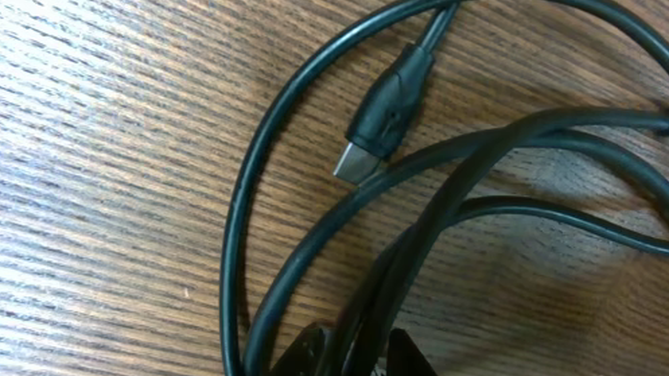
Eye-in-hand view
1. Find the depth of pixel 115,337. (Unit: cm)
I'd estimate 8.8 centimeters.
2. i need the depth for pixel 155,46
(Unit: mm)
I'd estimate 77 millimeters.
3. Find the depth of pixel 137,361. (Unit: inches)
Close to 3.6 inches.
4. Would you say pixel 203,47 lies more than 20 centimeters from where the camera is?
No
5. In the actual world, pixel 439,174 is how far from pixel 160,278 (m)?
Best guess: 0.060 meters.
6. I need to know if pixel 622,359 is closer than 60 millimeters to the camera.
No
